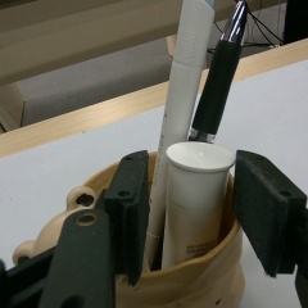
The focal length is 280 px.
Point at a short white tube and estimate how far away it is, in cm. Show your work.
Position in the image: (197, 198)
Edge pixels: (166, 204), (222, 207)
Span in the image = sqrt((222 - 166)^2 + (207 - 204)^2) = 56 px
Physical span: about 2.0 cm
Depth = focal length * physical span / span in the image = 280 * 2.0 / 56 = 10.0 cm
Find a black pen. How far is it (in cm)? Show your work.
Position in the image: (218, 77)
Edge pixels: (210, 68), (233, 75)
Span in the image = sqrt((233 - 210)^2 + (75 - 68)^2) = 24 px
Physical span: about 1.0 cm
Depth = focal length * physical span / span in the image = 280 * 1.0 / 24 = 11.7 cm
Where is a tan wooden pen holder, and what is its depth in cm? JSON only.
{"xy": [180, 282], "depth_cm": 10.0}
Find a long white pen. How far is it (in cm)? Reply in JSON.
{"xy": [184, 90], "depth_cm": 11.5}
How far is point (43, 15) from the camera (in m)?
1.31
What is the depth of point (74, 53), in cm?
146.9
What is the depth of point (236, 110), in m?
0.30
